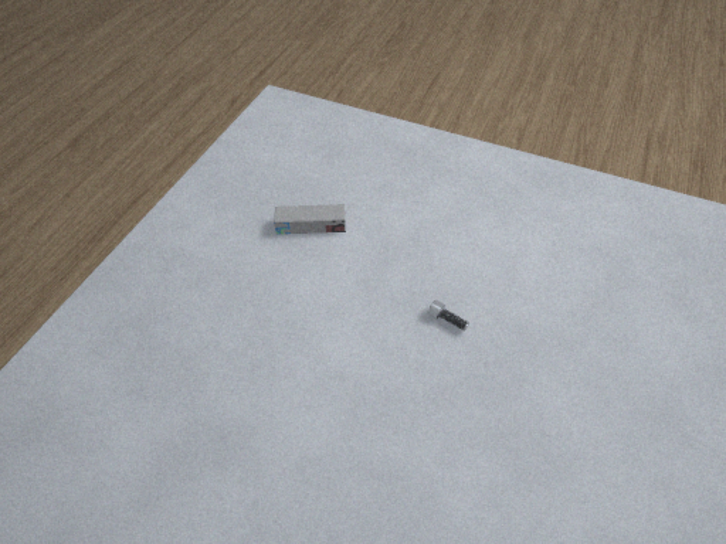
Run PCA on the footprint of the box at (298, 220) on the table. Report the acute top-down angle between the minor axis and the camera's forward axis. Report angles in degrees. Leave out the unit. 2
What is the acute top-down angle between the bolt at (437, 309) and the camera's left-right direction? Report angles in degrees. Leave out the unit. 36
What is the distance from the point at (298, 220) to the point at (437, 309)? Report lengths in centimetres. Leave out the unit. 13.3
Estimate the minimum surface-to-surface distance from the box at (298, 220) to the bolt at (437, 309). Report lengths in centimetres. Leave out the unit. 9.9
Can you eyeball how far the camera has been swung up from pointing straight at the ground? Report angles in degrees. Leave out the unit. 36
